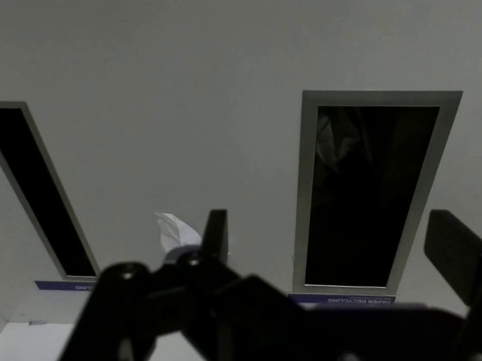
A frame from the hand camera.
Query: How far do you reckon the paper-recycling cut-out at (364,201) is from the neighboring cut-out at (35,186) in m?
Result: Around 0.429 meters
Query: Wider than 0.3 meters? I mean the paper-recycling cut-out at (364,201). Yes or no?
Result: No
Query: In this picture, how far from the camera is the neighboring cut-out at (35,186) in m?
Result: Around 0.484 meters
